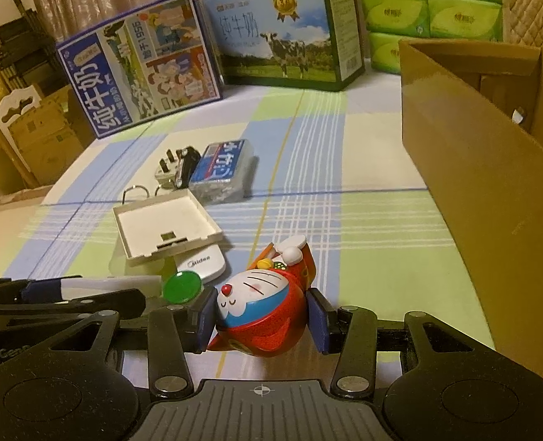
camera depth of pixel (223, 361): 0.20 m
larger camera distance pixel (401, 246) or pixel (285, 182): Pixel (285, 182)
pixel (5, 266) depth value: 0.33 m
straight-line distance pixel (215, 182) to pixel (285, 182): 0.08 m
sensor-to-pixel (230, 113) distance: 0.51 m
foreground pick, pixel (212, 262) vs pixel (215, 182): Pixel (212, 262)
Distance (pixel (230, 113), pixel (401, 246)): 0.38 m
